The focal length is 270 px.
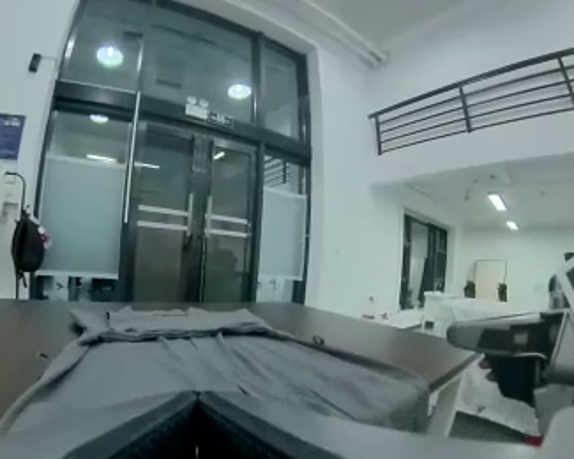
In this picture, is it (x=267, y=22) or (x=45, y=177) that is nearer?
(x=45, y=177)

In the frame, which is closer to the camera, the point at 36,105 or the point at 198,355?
the point at 198,355

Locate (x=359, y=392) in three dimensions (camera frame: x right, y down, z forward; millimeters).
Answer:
(111, 217, 342)

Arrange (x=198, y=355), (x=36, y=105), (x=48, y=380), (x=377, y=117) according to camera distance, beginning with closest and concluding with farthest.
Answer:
(x=48, y=380) < (x=198, y=355) < (x=36, y=105) < (x=377, y=117)

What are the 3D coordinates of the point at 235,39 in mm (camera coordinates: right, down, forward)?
(-567, -2844, 3598)

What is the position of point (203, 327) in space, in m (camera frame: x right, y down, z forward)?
(-0.177, 0.221, 0.552)

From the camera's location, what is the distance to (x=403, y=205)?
5.314 meters

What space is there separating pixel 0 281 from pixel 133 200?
152.9cm

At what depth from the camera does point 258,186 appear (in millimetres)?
3460

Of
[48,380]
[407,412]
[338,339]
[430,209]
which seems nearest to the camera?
[48,380]

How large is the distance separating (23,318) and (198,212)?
2617 mm

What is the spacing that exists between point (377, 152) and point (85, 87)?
14.332 feet

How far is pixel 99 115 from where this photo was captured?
229.1 cm

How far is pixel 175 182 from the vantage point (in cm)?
278.5

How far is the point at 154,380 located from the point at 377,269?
4.641 metres

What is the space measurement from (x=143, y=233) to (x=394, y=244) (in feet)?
13.908

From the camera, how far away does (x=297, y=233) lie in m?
3.936

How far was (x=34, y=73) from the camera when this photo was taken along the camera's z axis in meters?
1.602

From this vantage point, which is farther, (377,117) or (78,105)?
(377,117)

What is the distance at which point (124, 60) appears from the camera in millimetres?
2498

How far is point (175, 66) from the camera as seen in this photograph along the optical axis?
2927 millimetres

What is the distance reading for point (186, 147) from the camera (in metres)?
2.893

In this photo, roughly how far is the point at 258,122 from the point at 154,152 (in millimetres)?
1531
